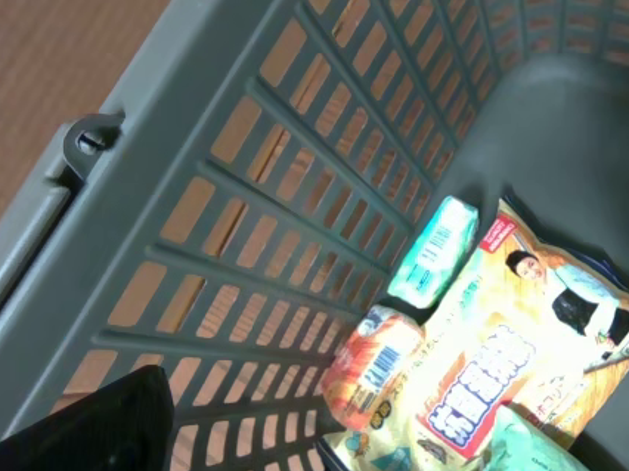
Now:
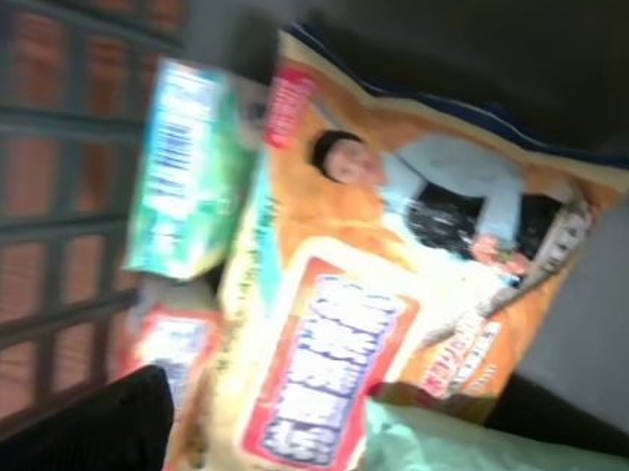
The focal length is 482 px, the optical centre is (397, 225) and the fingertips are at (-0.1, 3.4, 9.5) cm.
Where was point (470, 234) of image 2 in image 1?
[585, 321]
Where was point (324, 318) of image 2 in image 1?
[492, 348]
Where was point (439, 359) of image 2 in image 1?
[549, 394]
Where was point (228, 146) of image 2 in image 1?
[463, 245]
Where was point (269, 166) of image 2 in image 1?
[481, 260]
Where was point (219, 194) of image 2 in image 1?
[450, 267]
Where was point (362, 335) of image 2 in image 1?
[510, 364]
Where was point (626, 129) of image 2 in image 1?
out of view
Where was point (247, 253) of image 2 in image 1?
[456, 302]
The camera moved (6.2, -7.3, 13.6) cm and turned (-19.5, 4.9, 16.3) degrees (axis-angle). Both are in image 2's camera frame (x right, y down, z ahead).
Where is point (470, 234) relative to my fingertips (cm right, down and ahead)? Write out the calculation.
Same point in image 1: (585, 321)
Lens distortion: small
Without the rotation = (585, 321) rotated by (19.5, -4.9, -16.3) degrees = (536, 107)
Disparity in y = 107 - 234 = -127 px
Pixels from centre = 107 - 225 = -118 px
Depth = (focal length × move down - pixels from centre × move ahead) / disparity = (482 × (-7.3) - (-118) × 13.6) / (-127) = (-3518.6 - (-1604.8)) / (-127) = -1913.8 / (-127) = 15.1 cm
Right of the camera = (x - centre x) × depth / focal length = (470 - 397) × 15.1 / 482 = 2.3 cm
Down from the camera = (y - centre y) × depth / focal length = (234 - 225) × 15.1 / 482 = 0.3 cm
Offset = (right, down, depth) - fingertips = (2.3, 0.3, 15.1) - (-0.1, 3.4, 9.5) = (2.4, -3.1, 5.6) cm
Between the fingers? no
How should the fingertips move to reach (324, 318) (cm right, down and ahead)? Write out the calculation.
Same point in image 1: (492, 348)
Lens distortion: small
Without the rotation = (492, 348) rotated by (19.5, -4.9, -16.3) degrees = (455, 158)
Disparity in y = 158 - 318 = -160 px
Pixels from centre = 158 - 225 = -67 px
Depth = (focal length × move down - pixels from centre × move ahead) / disparity = (482 × (-7.3) - (-67) × 13.6) / (-160) = (-3518.6 - (-911.2)) / (-160) = -2607.4 / (-160) = 16.3 cm
Right of the camera = (x - centre x) × depth / focal length = (324 - 397) × 16.3 / 482 = -2.5 cm
Down from the camera = (y - centre y) × depth / focal length = (318 - 225) × 16.3 / 482 = 3.1 cm
Offset = (right, down, depth) - fingertips = (-2.5, 3.1, 16.3) - (-0.1, 3.4, 9.5) = (-2.4, -0.3, 6.8) cm
Between the fingers? no
